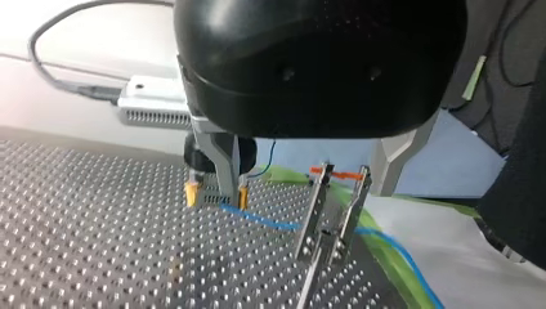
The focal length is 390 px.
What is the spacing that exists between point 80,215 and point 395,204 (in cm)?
51.7

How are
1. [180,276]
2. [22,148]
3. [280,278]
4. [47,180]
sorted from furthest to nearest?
[22,148] > [47,180] > [280,278] > [180,276]

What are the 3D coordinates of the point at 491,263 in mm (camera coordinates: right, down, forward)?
(328, 148, 603)

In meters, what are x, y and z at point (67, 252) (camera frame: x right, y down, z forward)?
(-0.187, 0.077, 0.350)

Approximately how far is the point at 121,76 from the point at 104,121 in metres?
0.128

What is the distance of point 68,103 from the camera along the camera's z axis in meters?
1.015

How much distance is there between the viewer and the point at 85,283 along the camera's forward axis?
12.54 inches

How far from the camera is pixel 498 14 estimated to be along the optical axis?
1065mm

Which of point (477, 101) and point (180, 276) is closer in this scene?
point (180, 276)

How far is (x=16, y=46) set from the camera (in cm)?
100.6

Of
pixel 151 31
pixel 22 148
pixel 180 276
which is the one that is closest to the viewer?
pixel 180 276

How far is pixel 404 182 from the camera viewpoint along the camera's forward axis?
2.708 feet

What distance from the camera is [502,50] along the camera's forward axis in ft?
3.416

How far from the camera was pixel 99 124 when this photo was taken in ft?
3.424

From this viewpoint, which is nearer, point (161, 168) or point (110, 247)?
point (110, 247)

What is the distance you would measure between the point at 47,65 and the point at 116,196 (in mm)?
709

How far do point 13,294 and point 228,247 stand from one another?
0.640 ft

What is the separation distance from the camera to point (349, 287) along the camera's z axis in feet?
1.342

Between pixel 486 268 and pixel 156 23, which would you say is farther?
pixel 156 23

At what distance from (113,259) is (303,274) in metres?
0.185

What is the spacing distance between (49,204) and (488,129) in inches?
40.95

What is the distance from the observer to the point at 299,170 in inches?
28.92

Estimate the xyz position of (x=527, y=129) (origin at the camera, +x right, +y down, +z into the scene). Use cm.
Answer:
(46.2, -6.9, 72.5)
